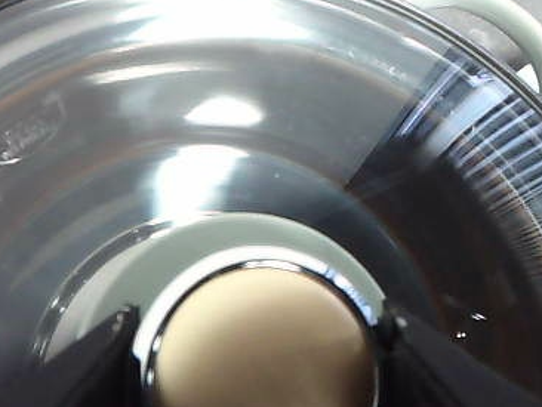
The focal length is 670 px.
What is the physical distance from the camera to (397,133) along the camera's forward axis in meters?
0.22

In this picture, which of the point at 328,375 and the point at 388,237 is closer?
the point at 328,375

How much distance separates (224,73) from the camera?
0.680 ft

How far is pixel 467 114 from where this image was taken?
207 mm

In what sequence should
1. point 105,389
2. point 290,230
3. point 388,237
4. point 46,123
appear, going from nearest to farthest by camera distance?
point 105,389
point 290,230
point 46,123
point 388,237

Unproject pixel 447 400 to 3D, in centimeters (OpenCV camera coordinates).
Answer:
(2.5, 2.8, 9.6)

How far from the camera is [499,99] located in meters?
0.20

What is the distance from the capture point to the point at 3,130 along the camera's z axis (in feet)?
0.65

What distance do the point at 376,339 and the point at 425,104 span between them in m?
0.11

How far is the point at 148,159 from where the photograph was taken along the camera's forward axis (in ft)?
0.72

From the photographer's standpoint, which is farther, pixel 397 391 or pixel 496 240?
pixel 496 240

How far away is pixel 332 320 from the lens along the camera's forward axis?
0.371ft

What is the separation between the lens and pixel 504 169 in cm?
20.6

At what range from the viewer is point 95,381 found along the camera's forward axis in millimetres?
102

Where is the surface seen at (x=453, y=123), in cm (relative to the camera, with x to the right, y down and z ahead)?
(5.7, -2.5, 20.9)

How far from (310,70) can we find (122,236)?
82 mm

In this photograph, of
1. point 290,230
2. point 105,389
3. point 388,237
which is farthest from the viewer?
point 388,237

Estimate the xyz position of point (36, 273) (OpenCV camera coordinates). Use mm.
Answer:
(-76, 23, 217)

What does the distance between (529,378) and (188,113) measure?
135mm

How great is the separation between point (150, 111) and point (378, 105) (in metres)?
0.07

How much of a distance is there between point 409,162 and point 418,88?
25mm

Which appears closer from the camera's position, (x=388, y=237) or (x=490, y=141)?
(x=490, y=141)

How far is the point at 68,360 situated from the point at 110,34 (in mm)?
118
